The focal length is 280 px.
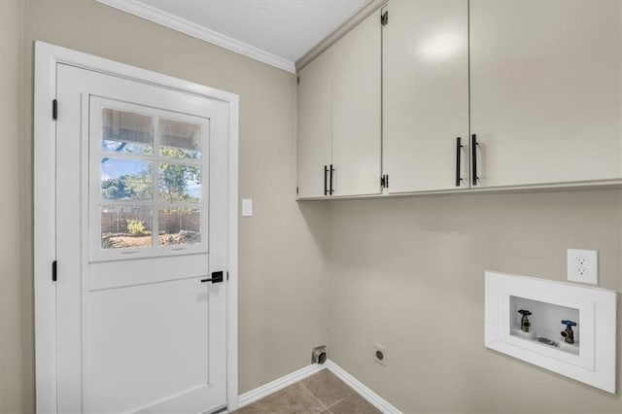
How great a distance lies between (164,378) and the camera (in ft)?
5.46

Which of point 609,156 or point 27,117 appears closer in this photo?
point 609,156

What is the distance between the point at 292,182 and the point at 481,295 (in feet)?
4.70

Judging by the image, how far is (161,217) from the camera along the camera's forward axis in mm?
1648

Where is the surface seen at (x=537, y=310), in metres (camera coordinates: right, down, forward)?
(1.02, 0.46, 1.25)

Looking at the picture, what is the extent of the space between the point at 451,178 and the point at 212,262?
1.47 meters

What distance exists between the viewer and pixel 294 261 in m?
2.20

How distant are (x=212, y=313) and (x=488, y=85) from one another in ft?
6.28

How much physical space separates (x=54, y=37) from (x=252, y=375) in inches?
89.6

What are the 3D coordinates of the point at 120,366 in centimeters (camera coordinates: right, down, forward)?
(-105, 88, 153)

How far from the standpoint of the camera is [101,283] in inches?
58.2

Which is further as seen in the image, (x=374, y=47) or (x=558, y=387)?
(x=374, y=47)

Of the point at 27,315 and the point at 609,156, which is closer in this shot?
the point at 609,156

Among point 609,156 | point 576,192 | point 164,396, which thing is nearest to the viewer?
point 609,156

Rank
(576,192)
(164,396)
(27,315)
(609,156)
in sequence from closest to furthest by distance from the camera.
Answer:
1. (609,156)
2. (576,192)
3. (27,315)
4. (164,396)

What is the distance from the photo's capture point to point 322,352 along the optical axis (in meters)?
2.30

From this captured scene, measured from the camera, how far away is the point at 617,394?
101cm

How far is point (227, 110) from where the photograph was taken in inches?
74.3

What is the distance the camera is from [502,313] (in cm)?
131

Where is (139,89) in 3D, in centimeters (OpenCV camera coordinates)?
(-97, -66, 158)

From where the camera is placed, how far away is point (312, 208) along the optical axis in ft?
7.56

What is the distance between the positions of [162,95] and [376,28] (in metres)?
1.29

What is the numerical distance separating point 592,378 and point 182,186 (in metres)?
2.12
